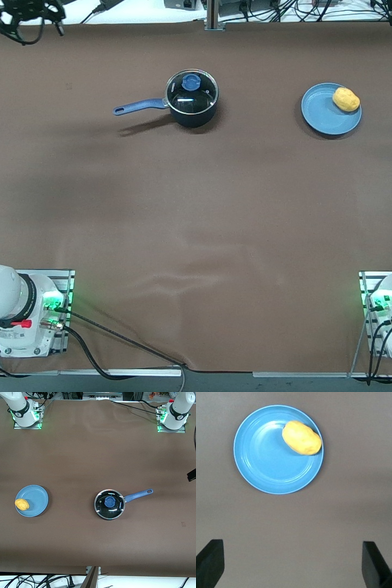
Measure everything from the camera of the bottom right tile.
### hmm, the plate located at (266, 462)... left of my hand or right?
Left

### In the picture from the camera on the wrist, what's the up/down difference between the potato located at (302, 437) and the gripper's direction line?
Up 68 mm

